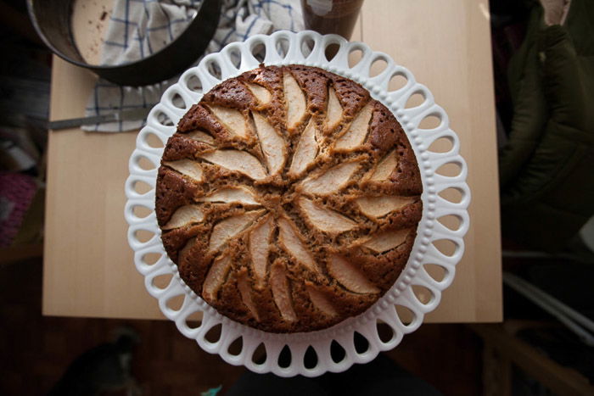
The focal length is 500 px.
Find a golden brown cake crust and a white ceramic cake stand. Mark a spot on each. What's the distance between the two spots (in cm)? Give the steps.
Golden brown cake crust: pixel (288, 198), depth ≈ 42.4 cm
White ceramic cake stand: pixel (425, 229), depth ≈ 45.8 cm
Difference in the image plane ≈ 12.9 cm
Depth difference = 45.8 − 42.4 = 3.4 cm
Total distance = √(difference in the image plane² + depth difference²) = √(12.9² + 3.4²) = 13.3 cm
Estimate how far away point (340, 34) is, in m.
0.485
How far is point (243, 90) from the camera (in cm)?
44.5
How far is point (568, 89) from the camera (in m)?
0.517
